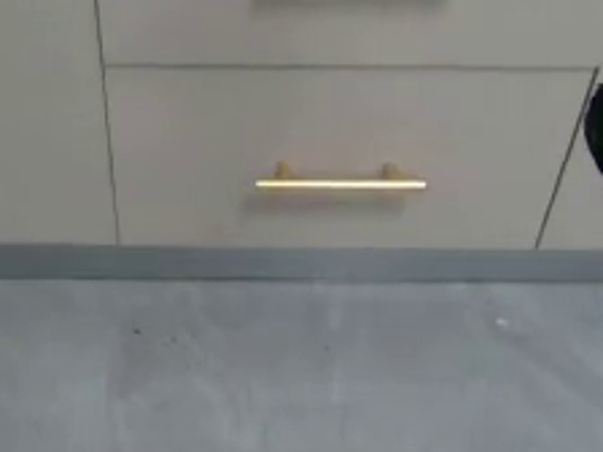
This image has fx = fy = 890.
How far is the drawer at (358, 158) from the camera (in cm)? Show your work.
Physical size ≈ 40.3 cm
Endpoints: (114, 158), (561, 158)
Size in the image = 561 - 114 = 447 px
Distance from the camera = focal length * physical size / size in the image = 890 * 40.3 / 447 = 80.2 cm
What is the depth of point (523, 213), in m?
0.848
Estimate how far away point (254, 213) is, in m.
0.858
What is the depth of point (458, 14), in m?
0.694
